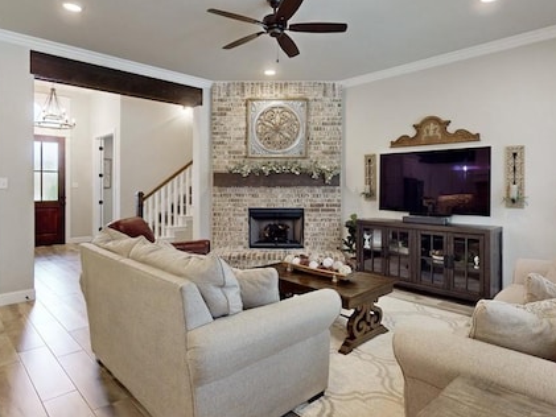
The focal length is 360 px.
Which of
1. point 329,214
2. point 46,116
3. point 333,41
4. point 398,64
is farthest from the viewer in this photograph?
point 46,116

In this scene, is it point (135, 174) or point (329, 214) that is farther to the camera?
point (135, 174)

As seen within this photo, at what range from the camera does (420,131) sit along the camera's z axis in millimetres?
4653

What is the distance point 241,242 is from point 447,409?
473cm

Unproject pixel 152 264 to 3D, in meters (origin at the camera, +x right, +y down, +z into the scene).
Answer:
(-0.67, 0.29, 1.94)

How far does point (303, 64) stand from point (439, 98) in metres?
1.77

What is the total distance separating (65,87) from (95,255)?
6.63 m

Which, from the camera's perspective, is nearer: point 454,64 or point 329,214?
point 454,64

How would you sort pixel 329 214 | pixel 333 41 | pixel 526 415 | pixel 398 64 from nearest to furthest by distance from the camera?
pixel 526 415 → pixel 333 41 → pixel 398 64 → pixel 329 214

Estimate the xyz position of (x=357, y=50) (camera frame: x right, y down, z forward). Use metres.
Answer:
(0.93, -1.86, 4.19)

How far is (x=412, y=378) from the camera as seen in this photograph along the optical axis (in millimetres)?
1397

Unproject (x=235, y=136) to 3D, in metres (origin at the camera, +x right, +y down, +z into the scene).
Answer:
(-0.65, -1.11, 5.51)

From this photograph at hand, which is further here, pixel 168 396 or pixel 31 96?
pixel 31 96

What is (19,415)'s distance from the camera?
2.05 m

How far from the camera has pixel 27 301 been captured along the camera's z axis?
3958 mm

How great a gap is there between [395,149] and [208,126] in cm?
278

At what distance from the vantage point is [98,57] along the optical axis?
4337 mm

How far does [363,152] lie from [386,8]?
234cm

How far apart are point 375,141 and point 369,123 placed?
296mm

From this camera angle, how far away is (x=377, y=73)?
502cm

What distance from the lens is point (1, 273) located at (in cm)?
384

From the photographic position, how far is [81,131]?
7947 millimetres

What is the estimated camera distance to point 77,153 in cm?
792
